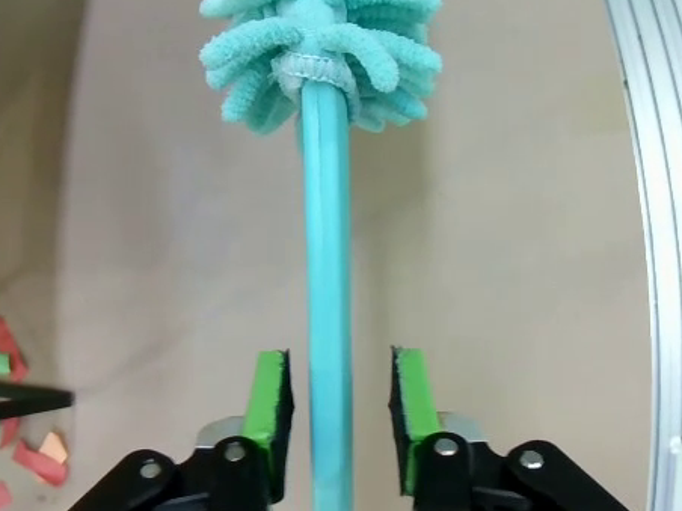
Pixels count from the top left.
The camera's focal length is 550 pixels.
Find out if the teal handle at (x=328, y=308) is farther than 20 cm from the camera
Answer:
No.
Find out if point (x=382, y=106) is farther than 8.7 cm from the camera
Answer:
Yes.
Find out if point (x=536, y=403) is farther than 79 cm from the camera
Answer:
No.
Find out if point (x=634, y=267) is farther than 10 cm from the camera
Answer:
Yes.
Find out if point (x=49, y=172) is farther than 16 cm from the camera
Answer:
Yes.
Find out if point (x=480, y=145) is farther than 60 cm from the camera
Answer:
No.
